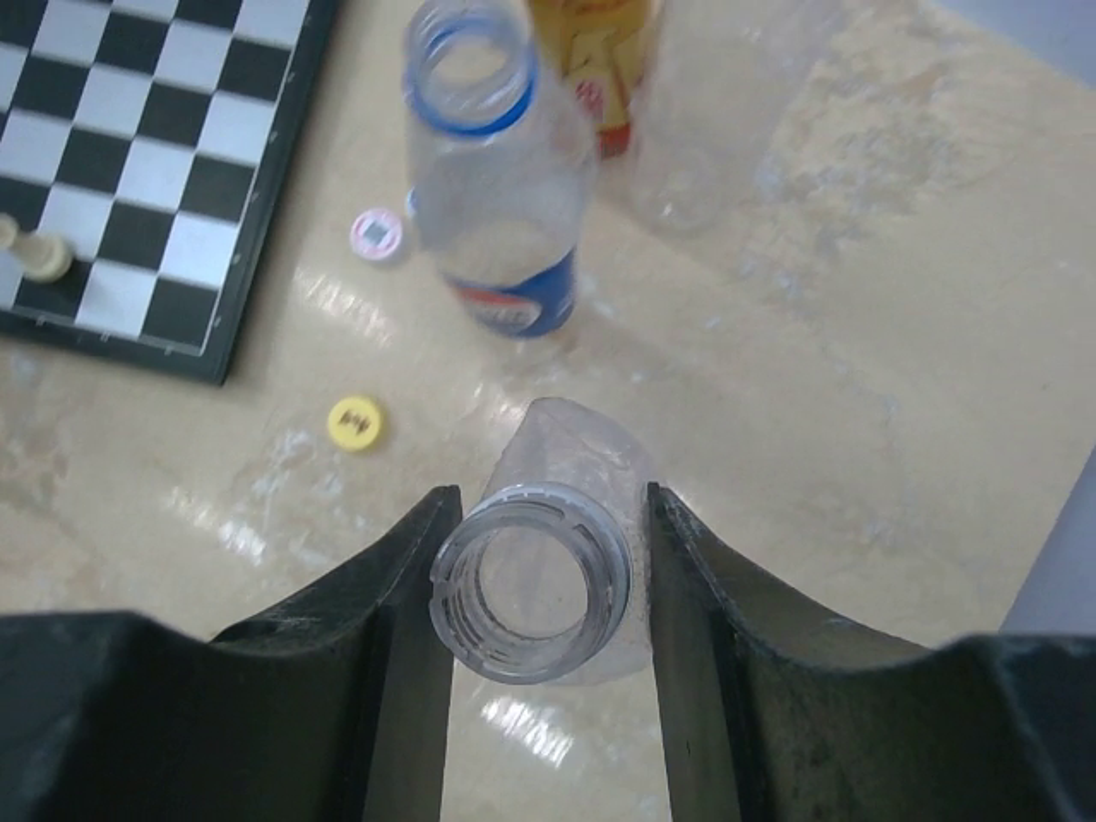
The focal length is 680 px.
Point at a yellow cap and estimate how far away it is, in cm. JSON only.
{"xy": [355, 420], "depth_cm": 36.0}
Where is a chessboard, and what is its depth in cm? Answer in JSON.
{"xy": [154, 112], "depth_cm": 36.6}
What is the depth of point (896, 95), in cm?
39.1
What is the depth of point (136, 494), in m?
0.364
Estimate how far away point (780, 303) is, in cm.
37.6
